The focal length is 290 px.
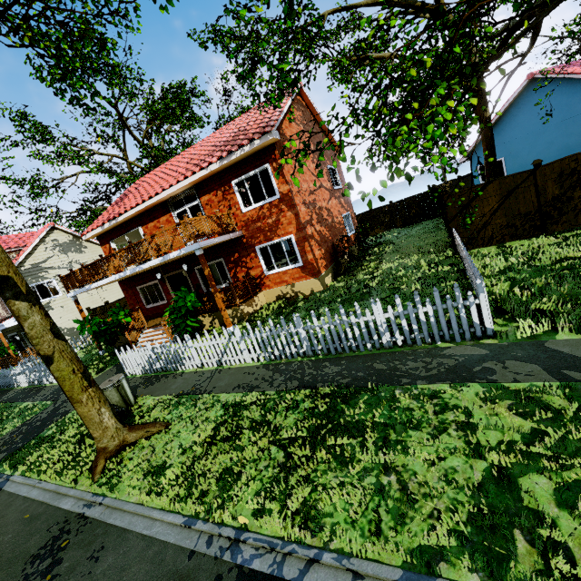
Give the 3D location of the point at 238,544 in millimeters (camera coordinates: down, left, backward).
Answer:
(3142, 646, -3598)

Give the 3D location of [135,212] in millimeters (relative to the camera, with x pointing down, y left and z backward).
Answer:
(-4016, 8009, -15031)

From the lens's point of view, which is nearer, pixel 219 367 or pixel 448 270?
pixel 219 367

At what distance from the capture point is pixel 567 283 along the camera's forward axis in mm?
6547

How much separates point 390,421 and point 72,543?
17.3 feet

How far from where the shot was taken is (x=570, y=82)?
16078mm

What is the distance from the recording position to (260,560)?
333cm

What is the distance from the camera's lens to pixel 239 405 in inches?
255

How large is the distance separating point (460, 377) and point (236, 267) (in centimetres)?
1112

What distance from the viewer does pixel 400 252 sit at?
15195 mm

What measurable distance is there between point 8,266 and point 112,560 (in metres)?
5.42

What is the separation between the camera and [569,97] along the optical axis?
16.3 meters

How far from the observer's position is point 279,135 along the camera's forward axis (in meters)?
11.3

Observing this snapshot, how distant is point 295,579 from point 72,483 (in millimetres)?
5379

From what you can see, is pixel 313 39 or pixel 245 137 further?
pixel 245 137

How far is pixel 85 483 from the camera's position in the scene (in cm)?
568

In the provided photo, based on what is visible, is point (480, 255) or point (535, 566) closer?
point (535, 566)

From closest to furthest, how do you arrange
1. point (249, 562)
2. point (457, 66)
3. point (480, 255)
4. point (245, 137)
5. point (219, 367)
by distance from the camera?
point (249, 562) → point (457, 66) → point (219, 367) → point (480, 255) → point (245, 137)

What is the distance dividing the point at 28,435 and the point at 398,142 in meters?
12.7

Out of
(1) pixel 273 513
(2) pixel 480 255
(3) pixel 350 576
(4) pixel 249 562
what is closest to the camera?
(3) pixel 350 576

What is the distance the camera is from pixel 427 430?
4137 millimetres

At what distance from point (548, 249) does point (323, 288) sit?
760cm

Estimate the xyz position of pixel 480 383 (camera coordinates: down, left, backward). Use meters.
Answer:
(1.48, -3.03, -4.63)
